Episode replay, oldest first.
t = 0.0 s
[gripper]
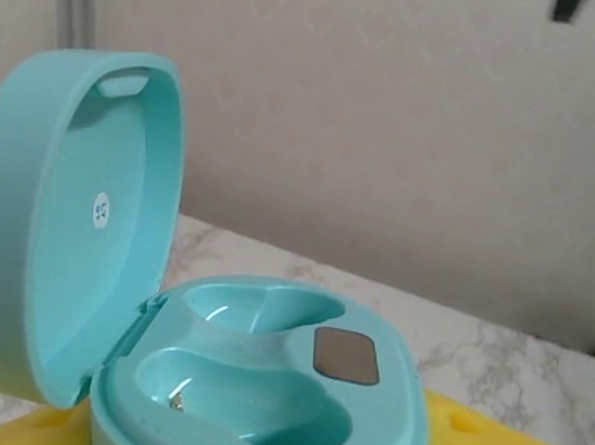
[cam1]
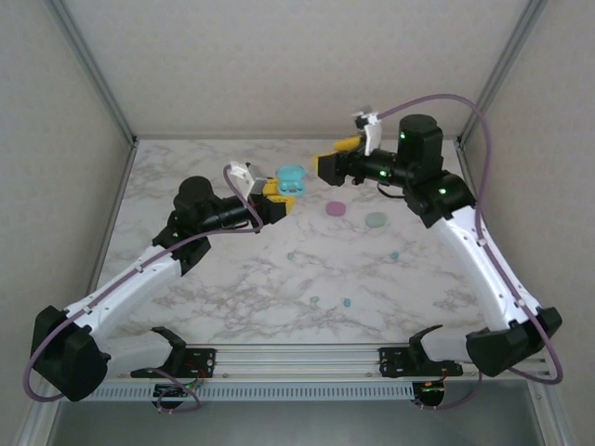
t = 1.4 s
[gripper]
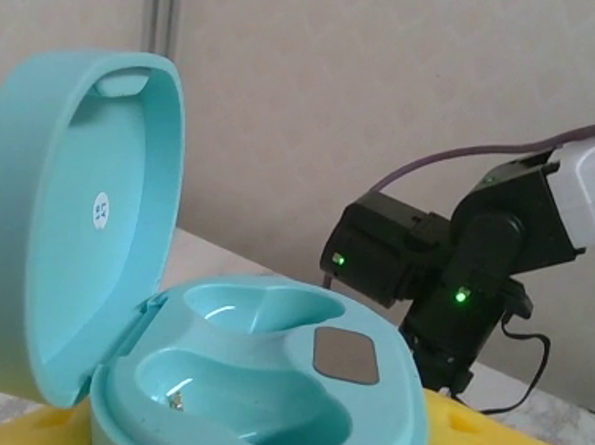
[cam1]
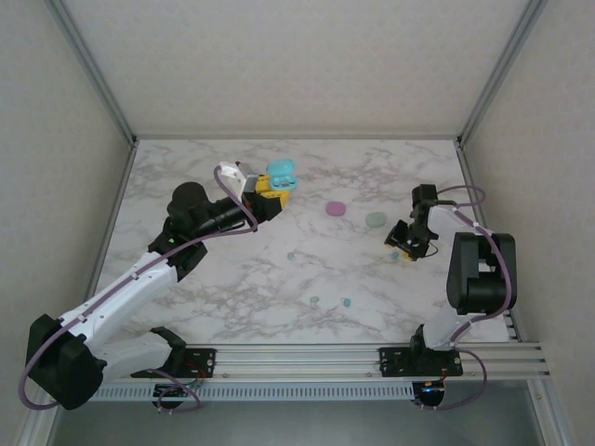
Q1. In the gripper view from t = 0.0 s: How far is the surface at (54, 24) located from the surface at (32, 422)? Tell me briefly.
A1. Just about 79.0 cm.

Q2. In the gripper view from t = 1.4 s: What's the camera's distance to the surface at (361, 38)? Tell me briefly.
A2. It's about 72.0 cm away.

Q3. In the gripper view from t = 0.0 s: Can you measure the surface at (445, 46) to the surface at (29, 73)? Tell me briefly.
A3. Roughly 64.5 cm in a straight line.

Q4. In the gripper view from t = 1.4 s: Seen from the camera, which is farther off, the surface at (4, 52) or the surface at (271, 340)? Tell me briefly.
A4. Probably the surface at (4, 52).

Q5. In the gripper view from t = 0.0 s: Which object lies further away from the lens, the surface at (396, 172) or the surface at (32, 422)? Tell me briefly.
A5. I think the surface at (396, 172).

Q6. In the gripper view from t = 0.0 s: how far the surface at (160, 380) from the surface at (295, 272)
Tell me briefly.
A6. 64.0 cm

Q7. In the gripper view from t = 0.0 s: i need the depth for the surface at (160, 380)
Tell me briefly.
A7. Roughly 7.4 cm from the viewpoint.

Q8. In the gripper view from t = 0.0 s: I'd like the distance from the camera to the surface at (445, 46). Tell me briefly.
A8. It's 66.1 cm away.

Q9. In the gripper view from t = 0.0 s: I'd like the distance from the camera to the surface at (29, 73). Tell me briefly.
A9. It's about 6.5 cm away.

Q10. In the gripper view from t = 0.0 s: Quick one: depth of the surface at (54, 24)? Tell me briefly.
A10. It's roughly 76.1 cm from the lens.

